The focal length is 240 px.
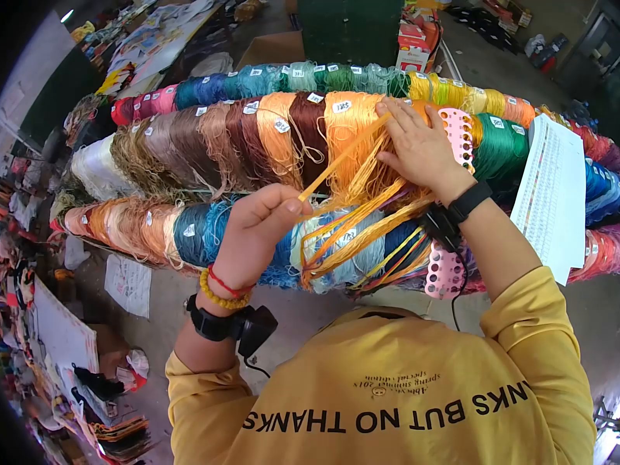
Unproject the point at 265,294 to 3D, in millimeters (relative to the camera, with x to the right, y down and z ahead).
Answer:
(-279, 376, 1415)

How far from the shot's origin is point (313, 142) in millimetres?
360

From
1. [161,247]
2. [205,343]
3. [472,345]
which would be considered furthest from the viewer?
[161,247]

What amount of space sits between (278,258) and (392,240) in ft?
0.56

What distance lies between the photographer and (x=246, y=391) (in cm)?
26.4

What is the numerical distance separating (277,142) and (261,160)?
0.06 meters

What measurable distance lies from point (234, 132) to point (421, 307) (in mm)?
1391

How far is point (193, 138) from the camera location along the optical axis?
14.44 inches

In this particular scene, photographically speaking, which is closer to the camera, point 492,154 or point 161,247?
point 492,154

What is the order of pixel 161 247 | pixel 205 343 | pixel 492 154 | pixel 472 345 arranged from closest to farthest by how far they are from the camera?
pixel 472 345, pixel 205 343, pixel 492 154, pixel 161 247

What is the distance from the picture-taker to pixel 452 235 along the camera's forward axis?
0.27m

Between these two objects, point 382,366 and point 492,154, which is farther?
point 492,154

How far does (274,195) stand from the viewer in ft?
0.71

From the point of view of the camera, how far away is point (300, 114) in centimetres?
32.6

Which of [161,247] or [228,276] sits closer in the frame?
[228,276]

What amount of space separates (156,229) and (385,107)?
1.416 ft

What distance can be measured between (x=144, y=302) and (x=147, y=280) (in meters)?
0.18

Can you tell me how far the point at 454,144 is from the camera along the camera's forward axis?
296 mm

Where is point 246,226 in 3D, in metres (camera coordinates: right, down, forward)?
(-0.054, -0.005, 0.200)

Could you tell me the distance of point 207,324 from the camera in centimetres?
22.8

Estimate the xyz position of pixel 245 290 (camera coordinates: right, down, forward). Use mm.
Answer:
(-70, 61, 245)

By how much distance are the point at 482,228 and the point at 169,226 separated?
1.506 ft

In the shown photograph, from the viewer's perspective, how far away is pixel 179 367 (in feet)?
0.76
